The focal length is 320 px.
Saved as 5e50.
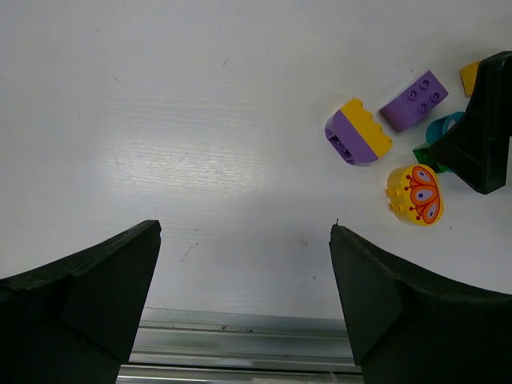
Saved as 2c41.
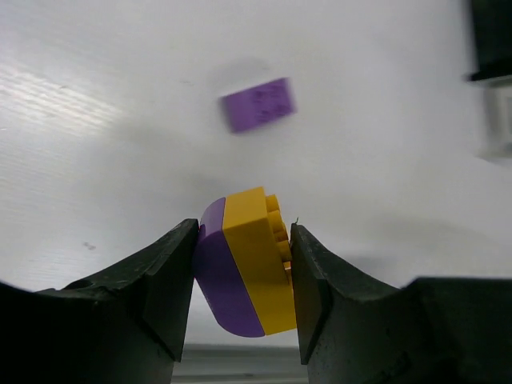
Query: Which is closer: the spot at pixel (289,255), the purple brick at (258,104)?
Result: The spot at pixel (289,255).
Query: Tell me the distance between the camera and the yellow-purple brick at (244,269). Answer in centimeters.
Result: 13.3 centimetres.
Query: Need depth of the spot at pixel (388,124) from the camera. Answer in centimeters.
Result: 36.6 centimetres.
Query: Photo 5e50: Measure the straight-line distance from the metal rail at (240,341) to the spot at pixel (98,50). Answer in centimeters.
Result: 35.4 centimetres.
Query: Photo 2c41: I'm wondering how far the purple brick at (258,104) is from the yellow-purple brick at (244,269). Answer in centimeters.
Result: 16.3 centimetres.
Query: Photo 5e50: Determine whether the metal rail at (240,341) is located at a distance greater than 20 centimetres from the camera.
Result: Yep.
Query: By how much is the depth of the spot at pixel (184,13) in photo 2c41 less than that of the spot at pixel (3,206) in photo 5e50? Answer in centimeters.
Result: 7.9 centimetres.
